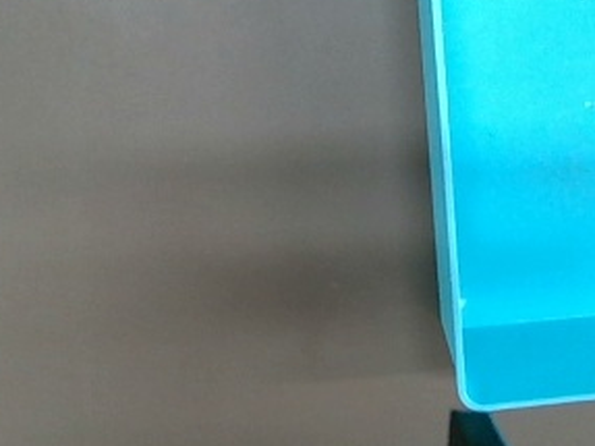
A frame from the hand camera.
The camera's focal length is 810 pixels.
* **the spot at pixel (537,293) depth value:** 57cm
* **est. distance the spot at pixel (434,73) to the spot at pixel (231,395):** 28cm
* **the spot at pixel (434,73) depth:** 46cm
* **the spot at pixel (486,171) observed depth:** 55cm
